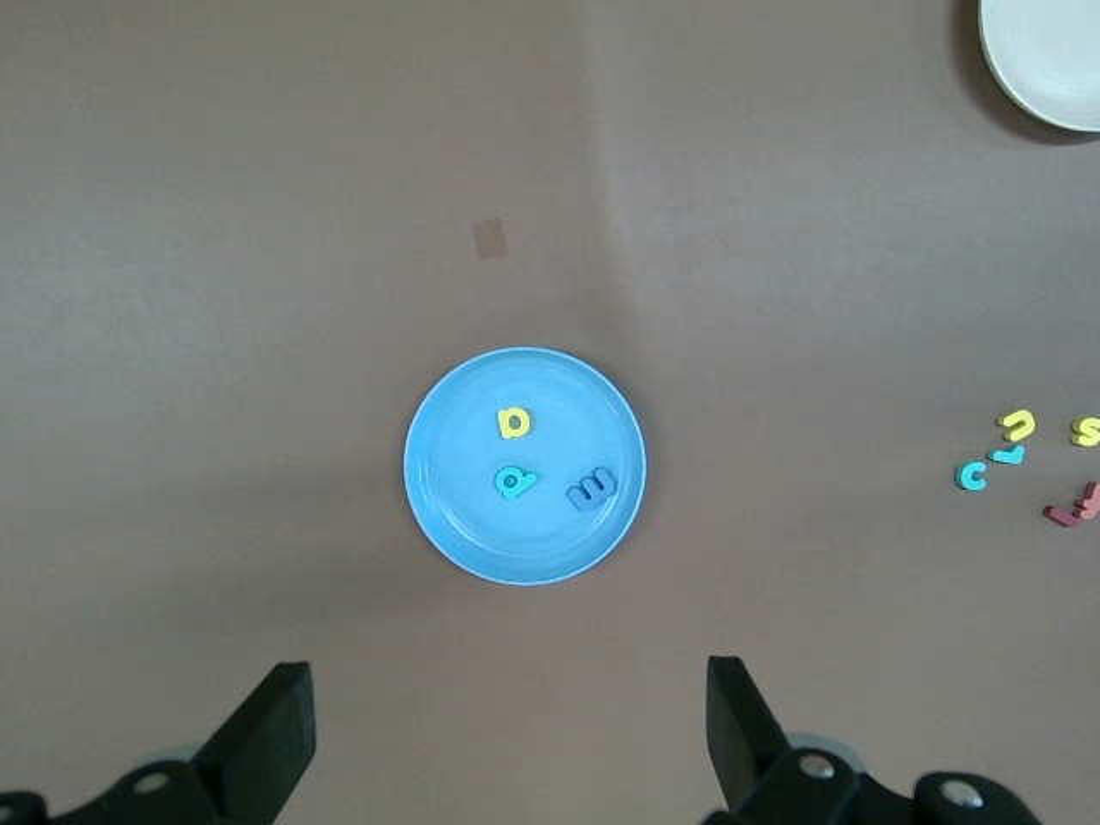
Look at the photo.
Query: Teleop here, how wide is the blue plate so I can set the jaws in centimeters? Round it.
Result: Approx. 20 cm.
